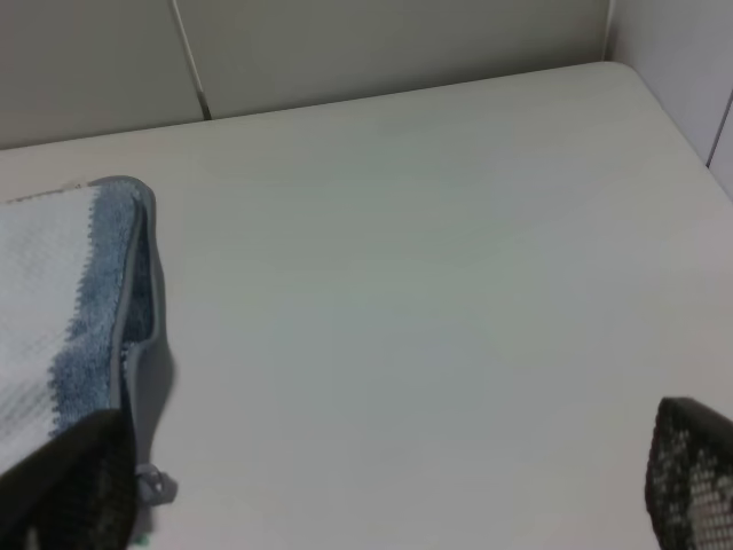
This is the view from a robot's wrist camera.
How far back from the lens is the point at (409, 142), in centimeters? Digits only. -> 60.1
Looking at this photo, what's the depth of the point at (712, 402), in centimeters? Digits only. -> 41.5
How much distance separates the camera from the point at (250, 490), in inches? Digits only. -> 15.7
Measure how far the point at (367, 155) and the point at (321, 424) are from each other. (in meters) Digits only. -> 0.259
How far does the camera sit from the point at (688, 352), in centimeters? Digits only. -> 44.0
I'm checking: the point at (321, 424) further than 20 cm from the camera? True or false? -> True
